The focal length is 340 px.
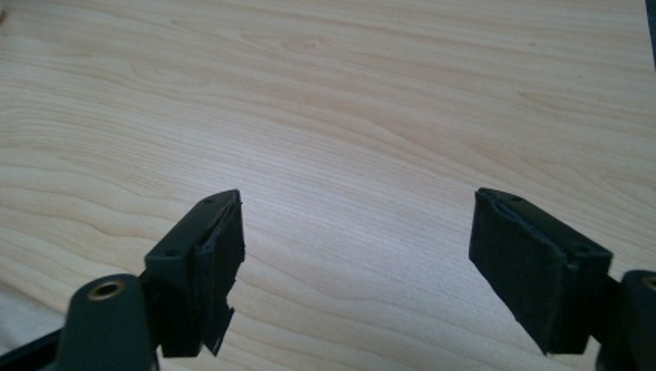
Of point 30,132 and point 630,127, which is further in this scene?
point 30,132

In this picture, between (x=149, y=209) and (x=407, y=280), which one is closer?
(x=407, y=280)

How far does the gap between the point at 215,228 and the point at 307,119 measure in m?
0.156

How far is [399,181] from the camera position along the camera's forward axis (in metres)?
0.195

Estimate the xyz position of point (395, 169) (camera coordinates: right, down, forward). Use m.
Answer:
(0.040, -0.009, 0.199)

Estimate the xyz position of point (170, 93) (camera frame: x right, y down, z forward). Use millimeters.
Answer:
(-116, -68, 249)

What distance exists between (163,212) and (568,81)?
277 mm

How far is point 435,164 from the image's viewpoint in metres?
0.200

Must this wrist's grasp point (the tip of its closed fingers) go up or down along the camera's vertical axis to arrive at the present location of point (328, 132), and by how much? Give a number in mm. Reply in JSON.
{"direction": "up", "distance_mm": 41}

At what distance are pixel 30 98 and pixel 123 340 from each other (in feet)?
0.989

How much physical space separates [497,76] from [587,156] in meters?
0.079

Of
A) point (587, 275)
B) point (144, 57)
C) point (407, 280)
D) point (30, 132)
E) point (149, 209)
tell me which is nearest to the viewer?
point (587, 275)

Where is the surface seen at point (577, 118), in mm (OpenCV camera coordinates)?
(159, -43, 212)

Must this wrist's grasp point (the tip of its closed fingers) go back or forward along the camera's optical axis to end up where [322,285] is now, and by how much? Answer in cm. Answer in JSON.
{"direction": "forward", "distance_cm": 5.2}

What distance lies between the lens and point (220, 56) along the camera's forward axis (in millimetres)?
269

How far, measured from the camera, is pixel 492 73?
239mm

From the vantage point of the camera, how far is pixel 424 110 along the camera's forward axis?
0.733 feet

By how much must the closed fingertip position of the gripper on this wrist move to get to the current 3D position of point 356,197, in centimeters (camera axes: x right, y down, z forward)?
(0.8, 0.0, 7.8)

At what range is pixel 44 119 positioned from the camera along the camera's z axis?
0.799 ft

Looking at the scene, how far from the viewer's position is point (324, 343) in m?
0.149

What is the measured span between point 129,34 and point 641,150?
1.287 feet

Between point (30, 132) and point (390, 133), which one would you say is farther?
point (30, 132)

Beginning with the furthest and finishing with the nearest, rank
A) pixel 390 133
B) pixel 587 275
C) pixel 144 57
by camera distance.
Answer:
1. pixel 144 57
2. pixel 390 133
3. pixel 587 275

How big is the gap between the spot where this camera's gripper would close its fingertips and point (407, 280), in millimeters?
71

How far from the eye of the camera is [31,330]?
16.0 cm

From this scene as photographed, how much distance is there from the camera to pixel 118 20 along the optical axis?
31.1 centimetres

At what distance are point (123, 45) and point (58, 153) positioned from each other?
11.9cm
